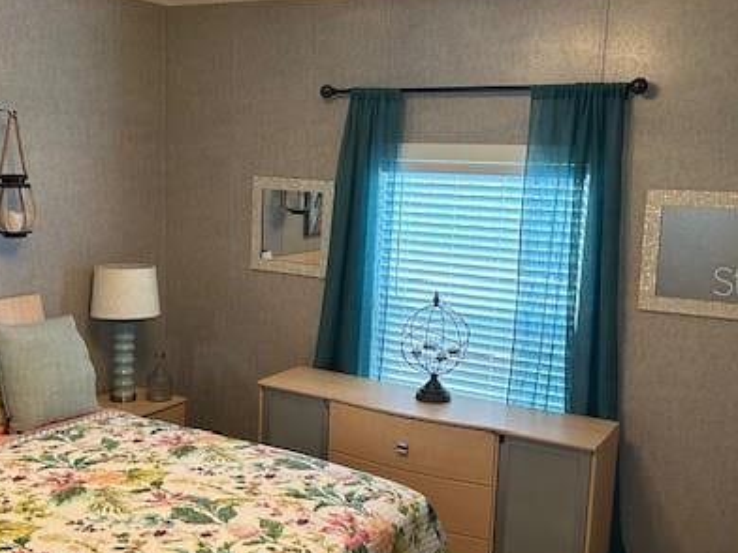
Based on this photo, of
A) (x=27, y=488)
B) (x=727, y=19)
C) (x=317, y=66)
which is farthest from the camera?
(x=317, y=66)

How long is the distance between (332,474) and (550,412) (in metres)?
1.15

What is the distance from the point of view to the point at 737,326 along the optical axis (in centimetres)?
348

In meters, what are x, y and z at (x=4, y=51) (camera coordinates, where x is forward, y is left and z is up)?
(3.68, 1.57, 0.97)

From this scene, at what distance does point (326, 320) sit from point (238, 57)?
1.41 meters

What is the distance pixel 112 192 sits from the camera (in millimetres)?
4342

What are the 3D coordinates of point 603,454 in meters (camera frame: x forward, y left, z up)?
(3.42, -0.88, -0.67)

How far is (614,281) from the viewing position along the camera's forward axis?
3629 millimetres

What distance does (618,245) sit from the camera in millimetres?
3629

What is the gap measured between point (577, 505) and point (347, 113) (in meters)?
2.00

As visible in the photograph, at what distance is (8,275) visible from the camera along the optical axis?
3805mm

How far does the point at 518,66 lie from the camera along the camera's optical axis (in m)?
3.78

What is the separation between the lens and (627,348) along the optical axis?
3671 millimetres

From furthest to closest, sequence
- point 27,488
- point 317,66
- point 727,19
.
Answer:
1. point 317,66
2. point 727,19
3. point 27,488

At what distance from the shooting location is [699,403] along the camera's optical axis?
11.7 feet

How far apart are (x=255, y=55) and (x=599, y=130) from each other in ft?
5.73

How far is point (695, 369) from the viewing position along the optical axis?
3.56 meters

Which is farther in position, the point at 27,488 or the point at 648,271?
the point at 648,271

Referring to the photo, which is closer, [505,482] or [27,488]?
[27,488]

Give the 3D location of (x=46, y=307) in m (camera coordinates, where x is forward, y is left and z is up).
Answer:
(4.03, 1.52, -0.15)

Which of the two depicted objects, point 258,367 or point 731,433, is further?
point 258,367

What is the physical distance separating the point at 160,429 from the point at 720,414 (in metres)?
2.17

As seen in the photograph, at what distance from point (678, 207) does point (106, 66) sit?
106 inches
